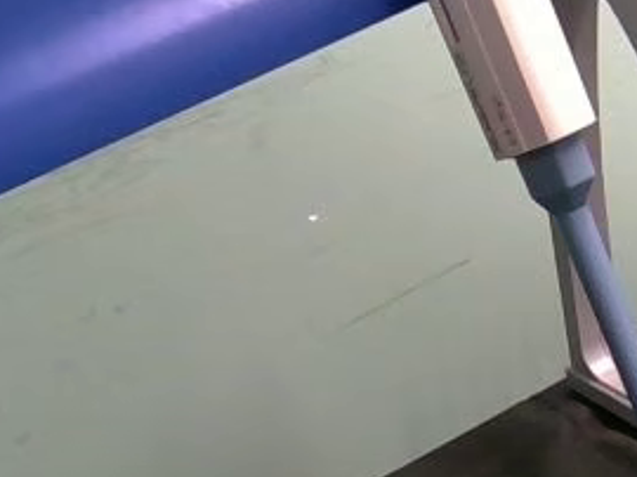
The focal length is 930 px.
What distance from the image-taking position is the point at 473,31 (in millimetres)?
230

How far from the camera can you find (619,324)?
243 millimetres

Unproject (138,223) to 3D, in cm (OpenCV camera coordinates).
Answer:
(-12.6, -1.0, 66.2)

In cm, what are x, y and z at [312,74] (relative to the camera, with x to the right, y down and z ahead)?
(-0.4, -11.6, 68.5)

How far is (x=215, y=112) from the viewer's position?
2.186ft

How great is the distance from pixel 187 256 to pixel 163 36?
444 millimetres

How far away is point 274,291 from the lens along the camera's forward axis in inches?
27.81

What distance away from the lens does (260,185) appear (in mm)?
687

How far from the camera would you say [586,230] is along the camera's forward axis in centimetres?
24.3

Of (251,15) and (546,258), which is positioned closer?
(251,15)

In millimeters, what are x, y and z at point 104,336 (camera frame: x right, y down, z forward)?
(-153, 71, 670)

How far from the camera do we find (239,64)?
0.25 meters

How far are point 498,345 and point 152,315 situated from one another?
0.978ft

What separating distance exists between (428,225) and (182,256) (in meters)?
0.20

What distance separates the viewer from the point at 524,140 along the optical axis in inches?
9.18

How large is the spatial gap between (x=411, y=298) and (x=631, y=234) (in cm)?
20.2

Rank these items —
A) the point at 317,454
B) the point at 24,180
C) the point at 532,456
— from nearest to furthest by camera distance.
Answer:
the point at 24,180 → the point at 532,456 → the point at 317,454

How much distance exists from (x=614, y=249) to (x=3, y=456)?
513 mm

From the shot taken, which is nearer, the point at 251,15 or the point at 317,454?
the point at 251,15

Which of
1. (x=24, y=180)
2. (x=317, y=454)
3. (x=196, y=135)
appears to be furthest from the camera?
(x=317, y=454)

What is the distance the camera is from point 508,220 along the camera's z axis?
0.76 m

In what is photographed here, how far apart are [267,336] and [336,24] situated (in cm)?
47.9
